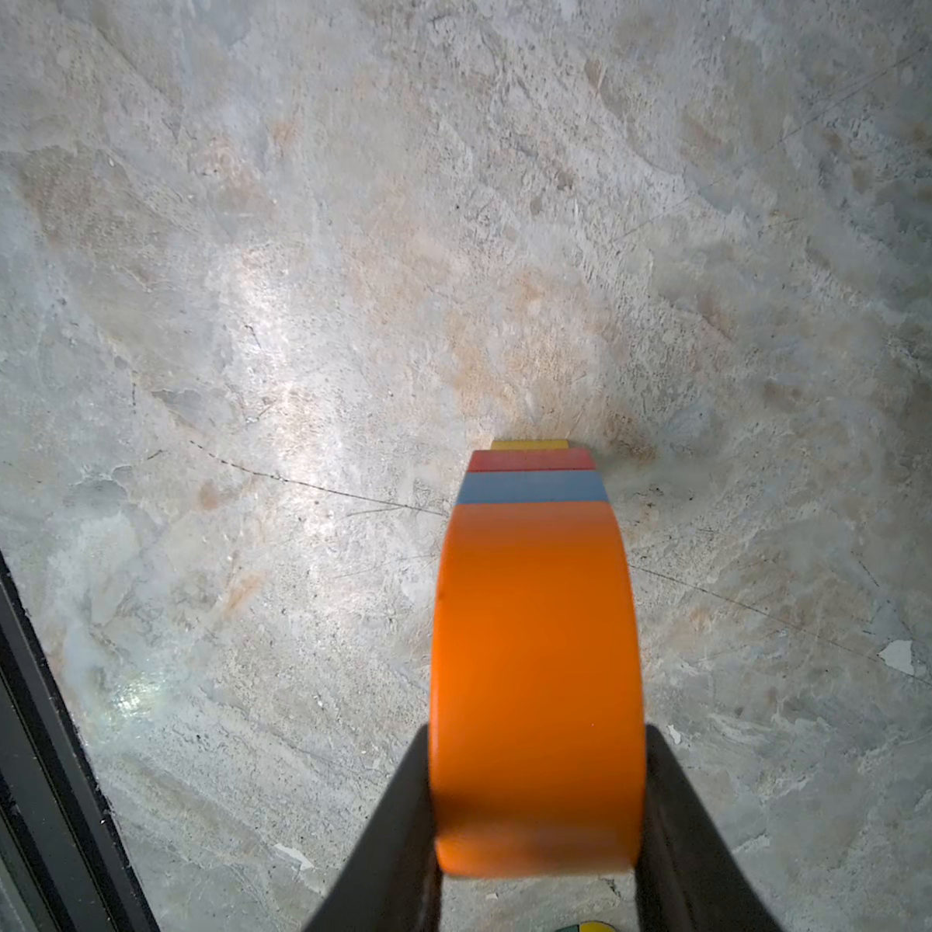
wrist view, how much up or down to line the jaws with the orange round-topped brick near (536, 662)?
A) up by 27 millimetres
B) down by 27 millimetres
A
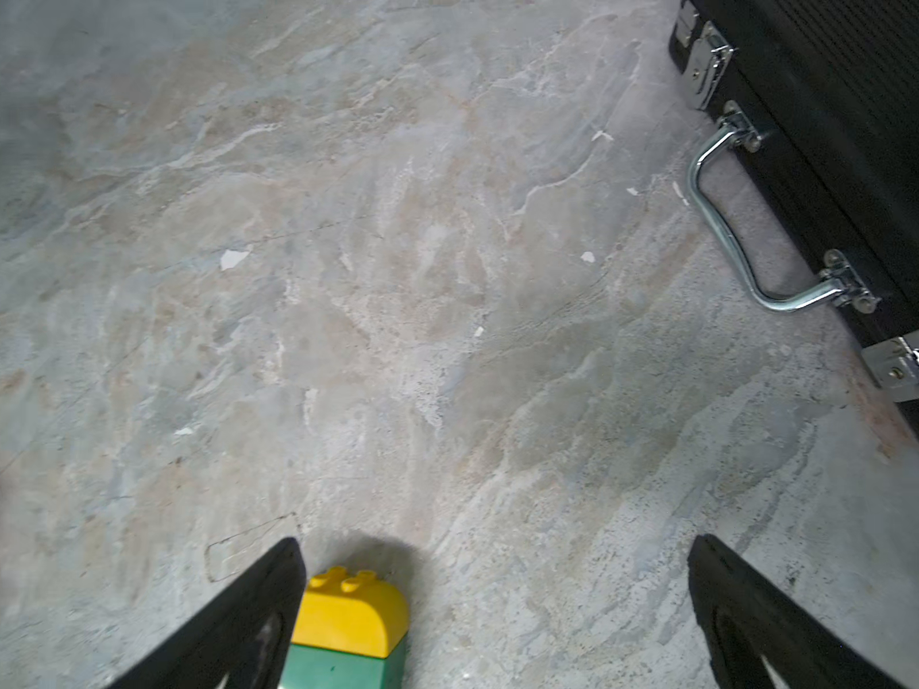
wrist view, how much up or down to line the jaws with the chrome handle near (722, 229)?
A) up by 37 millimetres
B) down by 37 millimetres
A
